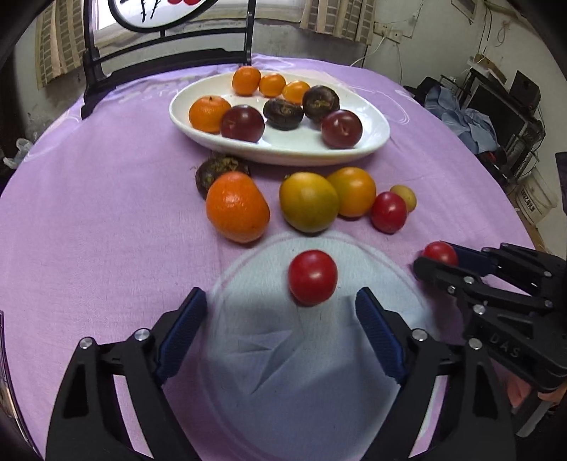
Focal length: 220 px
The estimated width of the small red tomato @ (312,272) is 26 mm.
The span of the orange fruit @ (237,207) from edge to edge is 32 mm.
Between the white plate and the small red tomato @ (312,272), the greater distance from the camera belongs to the white plate.
